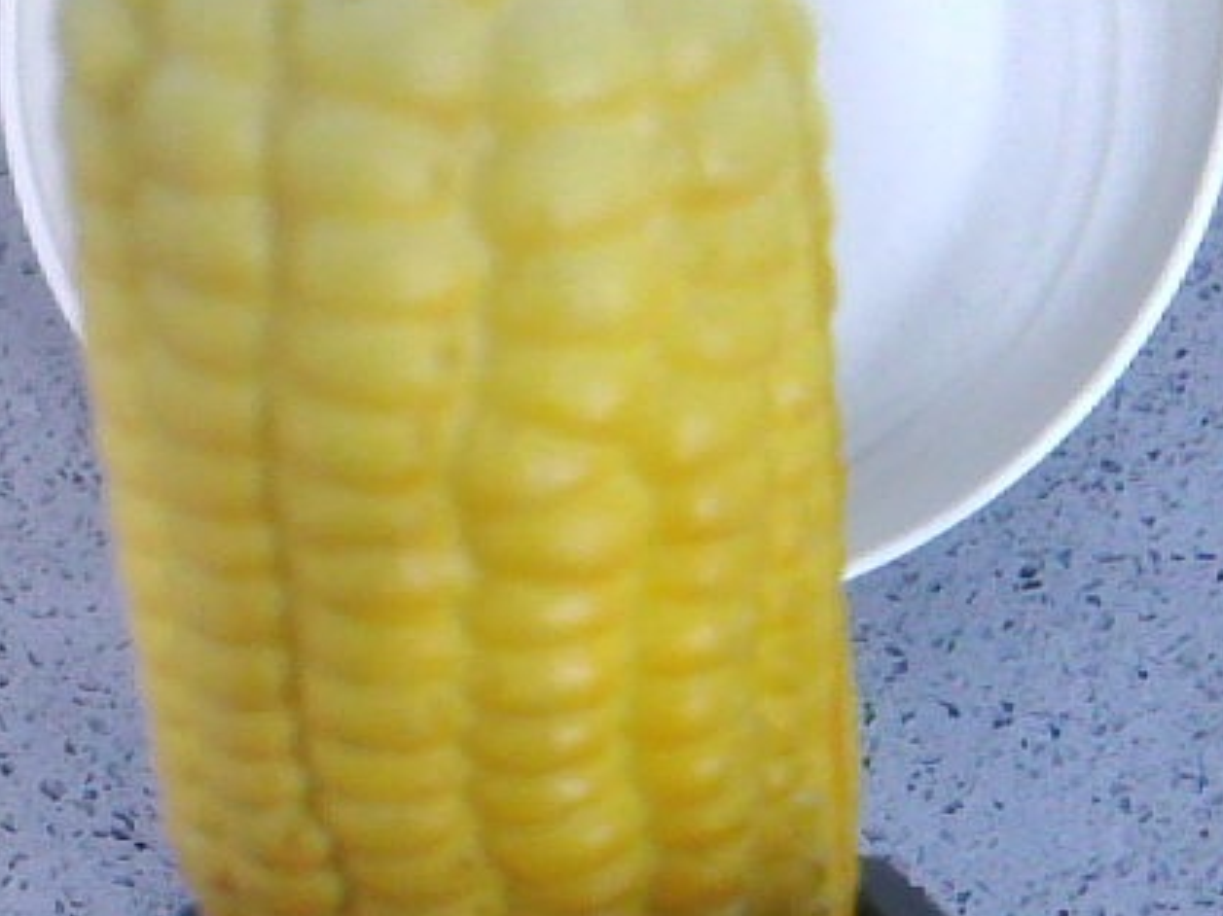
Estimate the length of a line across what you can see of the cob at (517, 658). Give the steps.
True size: about 4.3 cm
Edges: (143, 678), (849, 641)
Apparent size = sqrt((849 - 143)^2 + (678 - 641)^2) = 707 px
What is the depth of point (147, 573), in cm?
8.0
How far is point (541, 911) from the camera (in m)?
0.084
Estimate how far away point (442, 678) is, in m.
0.077
